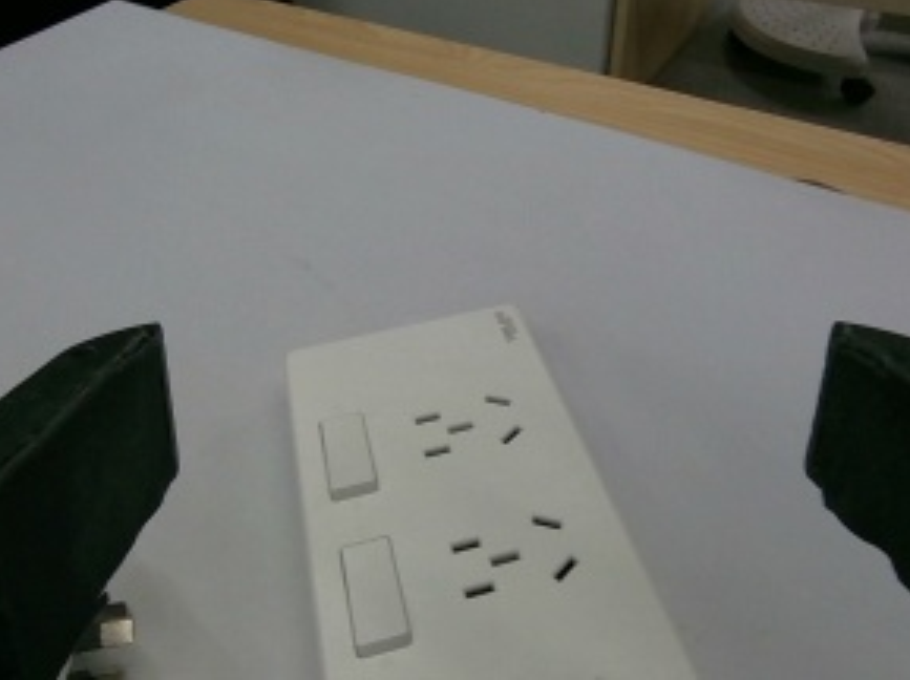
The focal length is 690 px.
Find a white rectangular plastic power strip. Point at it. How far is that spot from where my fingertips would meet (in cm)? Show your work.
Where the fingertips would meet: pixel (484, 341), depth ≈ 11.2 cm
White rectangular plastic power strip: pixel (480, 580), depth ≈ 17.6 cm
Ahead = object depth - fingertip depth = 17.6 - 11.2 = 6.4 cm
Right of the fingertips ≈ 0.4 cm
Down from the fingertips ≈ 6.6 cm
Straight-line distance = sqrt(ahead^2 + right^2 + down^2) = sqrt(6.4^2 + 0.4^2 + 6.6^2) = 9.2 cm
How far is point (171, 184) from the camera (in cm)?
36.7
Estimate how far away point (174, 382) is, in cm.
26.4
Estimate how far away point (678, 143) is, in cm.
39.8
